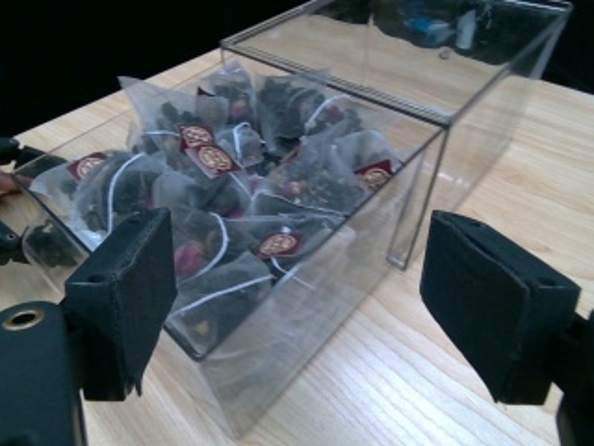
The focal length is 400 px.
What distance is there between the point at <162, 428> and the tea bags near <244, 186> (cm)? roughly 12.7 cm
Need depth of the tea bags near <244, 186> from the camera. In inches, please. roughly 7.3 in
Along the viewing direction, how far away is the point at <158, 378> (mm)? roughly 214 mm
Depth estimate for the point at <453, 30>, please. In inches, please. roughly 13.3 in
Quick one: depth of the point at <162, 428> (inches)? roughly 7.7 in
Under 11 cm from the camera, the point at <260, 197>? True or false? false
